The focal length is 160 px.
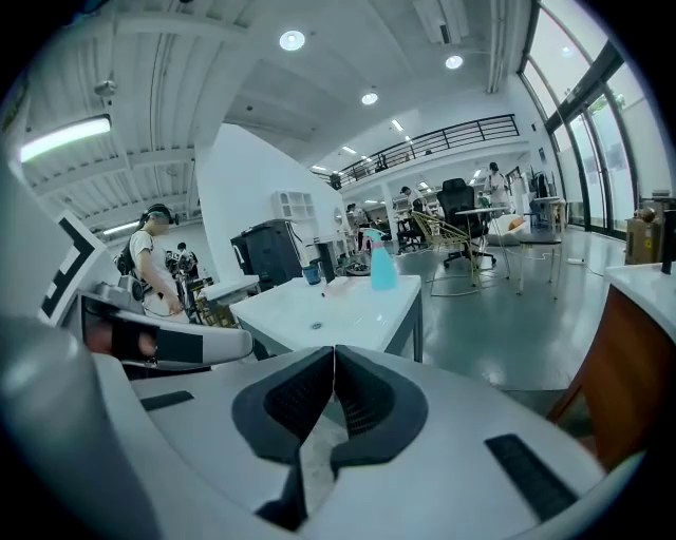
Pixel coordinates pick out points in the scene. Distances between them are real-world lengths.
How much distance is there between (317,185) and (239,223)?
2.484m

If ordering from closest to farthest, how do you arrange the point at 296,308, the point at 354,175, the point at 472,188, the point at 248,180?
the point at 296,308, the point at 472,188, the point at 248,180, the point at 354,175

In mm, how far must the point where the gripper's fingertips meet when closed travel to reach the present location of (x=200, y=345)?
87

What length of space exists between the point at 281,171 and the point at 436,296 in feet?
12.371

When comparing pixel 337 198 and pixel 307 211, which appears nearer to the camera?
pixel 307 211

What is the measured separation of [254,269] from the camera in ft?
6.378

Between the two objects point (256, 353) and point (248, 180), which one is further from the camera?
point (248, 180)

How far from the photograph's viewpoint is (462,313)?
910 millimetres

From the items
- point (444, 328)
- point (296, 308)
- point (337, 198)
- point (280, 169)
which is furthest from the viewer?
point (337, 198)

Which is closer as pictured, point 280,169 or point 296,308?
point 296,308

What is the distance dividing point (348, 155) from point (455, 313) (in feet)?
23.079

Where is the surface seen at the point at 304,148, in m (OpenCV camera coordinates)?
(-1.320, -4.995, 5.672)

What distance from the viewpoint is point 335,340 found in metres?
0.286

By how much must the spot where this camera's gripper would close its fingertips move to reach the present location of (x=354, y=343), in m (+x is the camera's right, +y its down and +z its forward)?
(0.038, 0.080, 0.156)

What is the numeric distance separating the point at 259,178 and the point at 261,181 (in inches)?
3.15

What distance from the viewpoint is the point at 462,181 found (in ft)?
5.433

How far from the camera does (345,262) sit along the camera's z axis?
3.828m

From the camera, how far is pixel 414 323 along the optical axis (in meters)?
0.434

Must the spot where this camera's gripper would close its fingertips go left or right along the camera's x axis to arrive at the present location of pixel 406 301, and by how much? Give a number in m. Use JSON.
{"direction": "right", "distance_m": 0.180}

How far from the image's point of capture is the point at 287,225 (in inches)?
78.19

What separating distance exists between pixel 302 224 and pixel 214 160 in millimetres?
2129

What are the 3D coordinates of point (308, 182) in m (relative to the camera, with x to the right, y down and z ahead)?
(-0.710, -2.196, 3.808)

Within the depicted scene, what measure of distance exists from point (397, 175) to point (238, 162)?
16.089 feet

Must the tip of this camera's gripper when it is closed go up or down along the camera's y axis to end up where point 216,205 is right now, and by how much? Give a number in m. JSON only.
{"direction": "up", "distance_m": 0.873}

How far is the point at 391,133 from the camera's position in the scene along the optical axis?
4626 mm

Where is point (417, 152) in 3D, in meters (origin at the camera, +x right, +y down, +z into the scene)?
(2.725, -3.875, 4.316)

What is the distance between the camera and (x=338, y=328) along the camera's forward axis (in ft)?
1.070
